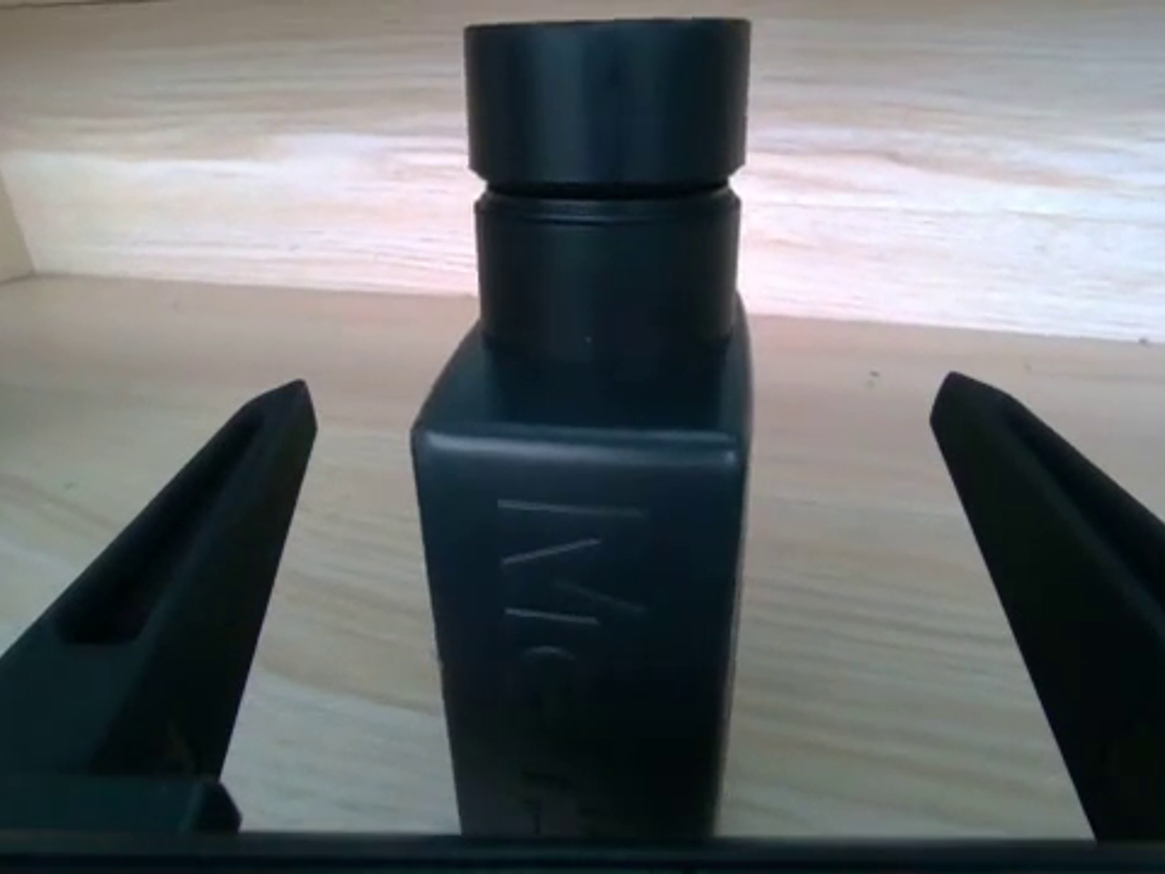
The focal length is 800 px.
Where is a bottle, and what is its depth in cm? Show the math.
Position in the image: (588, 583)
Edge pixels: (413, 428), (751, 428)
Apparent span = 751 - 413 = 338 px
Actual span ~ 3.2 cm
Distance from the camera = focal length * actual span / apparent span = 800 * 3.2 / 338 = 7.6 cm
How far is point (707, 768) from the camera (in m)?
0.091
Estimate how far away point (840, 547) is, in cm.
22.7
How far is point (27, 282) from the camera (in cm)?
50.0
